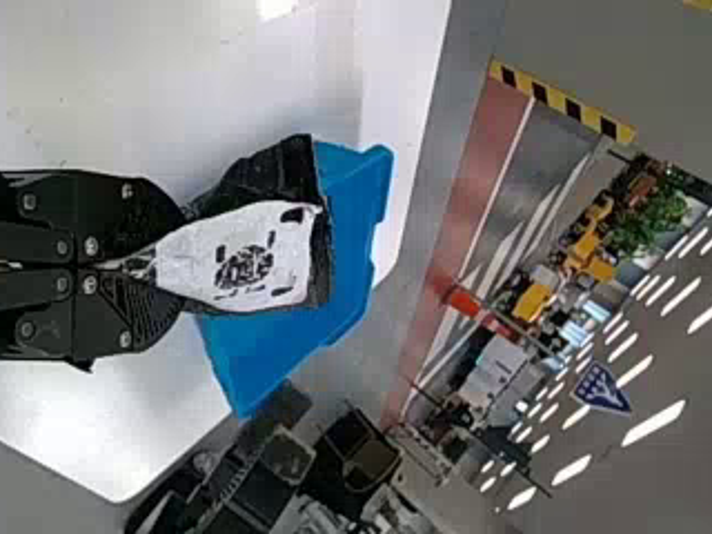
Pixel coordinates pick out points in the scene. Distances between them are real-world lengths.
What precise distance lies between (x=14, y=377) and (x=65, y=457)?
0.484 feet

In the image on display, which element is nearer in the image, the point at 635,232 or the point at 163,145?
the point at 163,145

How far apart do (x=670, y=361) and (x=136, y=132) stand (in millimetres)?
7221

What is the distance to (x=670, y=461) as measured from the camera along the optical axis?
471.6 centimetres

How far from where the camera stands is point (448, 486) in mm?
7066

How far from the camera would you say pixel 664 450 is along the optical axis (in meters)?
4.928

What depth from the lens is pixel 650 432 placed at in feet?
17.628

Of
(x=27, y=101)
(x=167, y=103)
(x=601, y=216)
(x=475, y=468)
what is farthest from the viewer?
(x=601, y=216)

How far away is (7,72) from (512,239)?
6056 millimetres

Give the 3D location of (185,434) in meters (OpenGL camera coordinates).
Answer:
(-0.231, -0.228, -0.641)

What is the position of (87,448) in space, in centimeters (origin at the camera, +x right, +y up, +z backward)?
(-27.8, -18.8, -48.4)

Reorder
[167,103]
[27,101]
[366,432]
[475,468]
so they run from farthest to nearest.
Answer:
1. [475,468]
2. [366,432]
3. [167,103]
4. [27,101]

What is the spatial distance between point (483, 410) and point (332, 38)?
852.3 cm

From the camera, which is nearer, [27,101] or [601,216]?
[27,101]

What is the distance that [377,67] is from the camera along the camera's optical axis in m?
0.494

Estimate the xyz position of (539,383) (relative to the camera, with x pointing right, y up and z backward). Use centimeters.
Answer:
(331.4, -212.1, -885.5)

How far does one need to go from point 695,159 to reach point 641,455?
13.876 ft

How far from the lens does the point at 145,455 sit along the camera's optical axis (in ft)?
1.928

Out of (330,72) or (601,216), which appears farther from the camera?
(601,216)

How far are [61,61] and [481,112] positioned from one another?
2.884m

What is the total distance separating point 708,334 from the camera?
5775mm

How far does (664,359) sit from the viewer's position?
20.789 ft

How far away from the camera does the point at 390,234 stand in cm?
79.2
